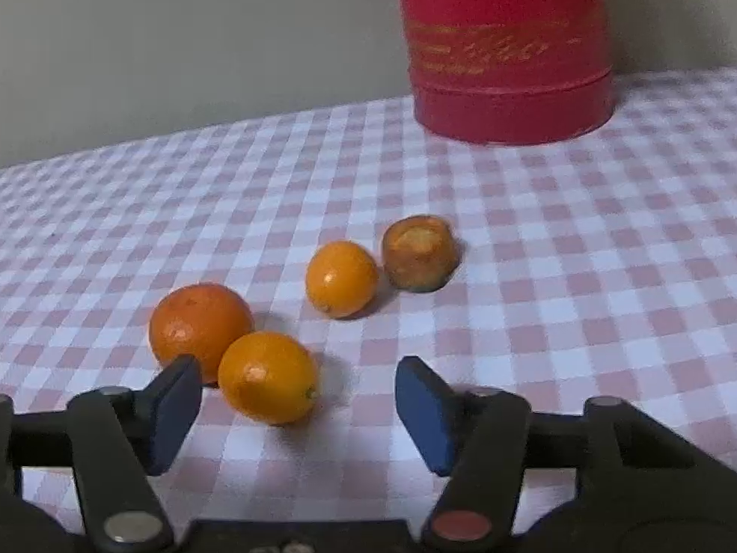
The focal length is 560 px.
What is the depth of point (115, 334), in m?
0.26
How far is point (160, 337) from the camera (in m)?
0.21
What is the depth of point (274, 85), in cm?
50.0
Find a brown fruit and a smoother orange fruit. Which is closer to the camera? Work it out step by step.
Brown fruit: pixel (423, 256), depth ≈ 22.9 cm
Smoother orange fruit: pixel (198, 320), depth ≈ 20.5 cm
Comparison: 20.5 < 22.9
Closer to the camera: smoother orange fruit
